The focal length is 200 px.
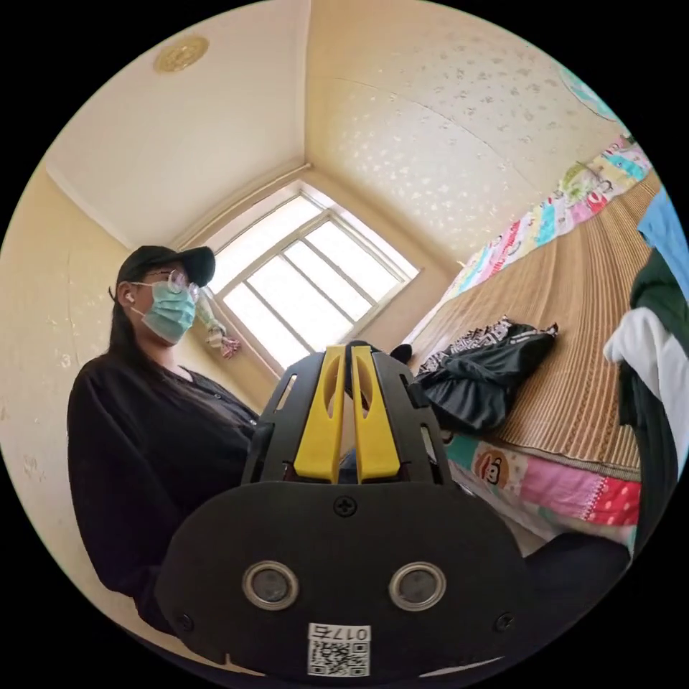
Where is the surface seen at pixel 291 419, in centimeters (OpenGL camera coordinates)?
(-2.1, -2.6, -7.4)

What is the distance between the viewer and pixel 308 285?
2.125m

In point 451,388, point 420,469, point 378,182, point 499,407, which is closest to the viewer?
point 420,469

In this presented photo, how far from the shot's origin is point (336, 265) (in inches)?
85.43

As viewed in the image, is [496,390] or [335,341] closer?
[496,390]

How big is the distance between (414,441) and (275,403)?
0.187 ft

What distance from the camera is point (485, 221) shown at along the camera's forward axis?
121.3cm

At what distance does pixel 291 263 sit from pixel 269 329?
0.842 meters

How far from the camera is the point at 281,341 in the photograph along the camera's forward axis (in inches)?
79.22

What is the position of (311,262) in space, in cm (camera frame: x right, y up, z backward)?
(-39.9, 104.2, -219.3)

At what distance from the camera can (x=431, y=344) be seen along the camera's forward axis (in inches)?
37.25

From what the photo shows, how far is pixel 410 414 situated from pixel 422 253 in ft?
7.853

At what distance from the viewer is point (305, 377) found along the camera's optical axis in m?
0.092

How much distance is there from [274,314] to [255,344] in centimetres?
38.0

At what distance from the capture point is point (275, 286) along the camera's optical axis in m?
2.129

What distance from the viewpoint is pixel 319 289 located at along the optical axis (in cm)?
211.1

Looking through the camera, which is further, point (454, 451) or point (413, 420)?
point (454, 451)

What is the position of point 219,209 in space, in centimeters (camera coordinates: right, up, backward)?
(-174.9, 196.4, -203.5)

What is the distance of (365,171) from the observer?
1710 millimetres

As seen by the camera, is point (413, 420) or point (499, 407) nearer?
point (413, 420)

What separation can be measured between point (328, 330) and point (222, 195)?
2.364 m

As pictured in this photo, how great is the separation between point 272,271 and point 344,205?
1213 mm

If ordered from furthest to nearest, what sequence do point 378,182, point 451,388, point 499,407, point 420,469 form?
point 378,182
point 451,388
point 499,407
point 420,469
